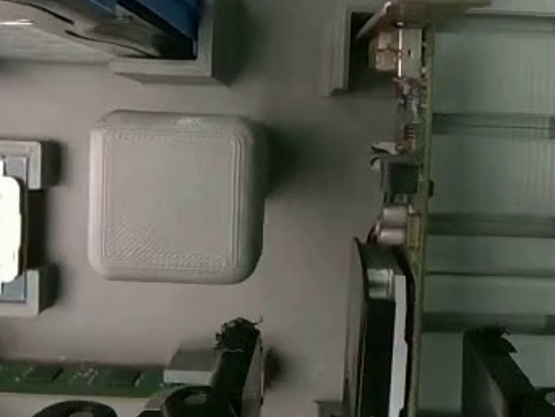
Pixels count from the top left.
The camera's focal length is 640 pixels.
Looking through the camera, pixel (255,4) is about 9 inches away.
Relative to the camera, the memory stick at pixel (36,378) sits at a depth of 10 inches.
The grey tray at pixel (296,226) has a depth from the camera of 10 inches.
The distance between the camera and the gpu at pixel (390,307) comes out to 7 inches.
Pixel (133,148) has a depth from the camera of 4 inches.
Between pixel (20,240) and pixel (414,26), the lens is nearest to pixel (414,26).
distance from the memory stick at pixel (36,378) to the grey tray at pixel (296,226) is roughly 4 inches
